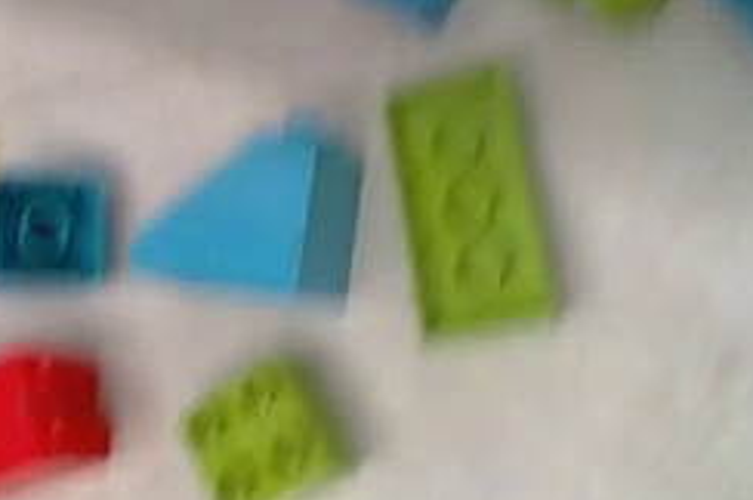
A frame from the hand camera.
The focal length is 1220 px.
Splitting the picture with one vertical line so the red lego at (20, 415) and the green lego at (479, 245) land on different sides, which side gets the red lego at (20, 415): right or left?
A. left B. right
A
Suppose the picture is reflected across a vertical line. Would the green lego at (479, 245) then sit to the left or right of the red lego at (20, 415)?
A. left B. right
A
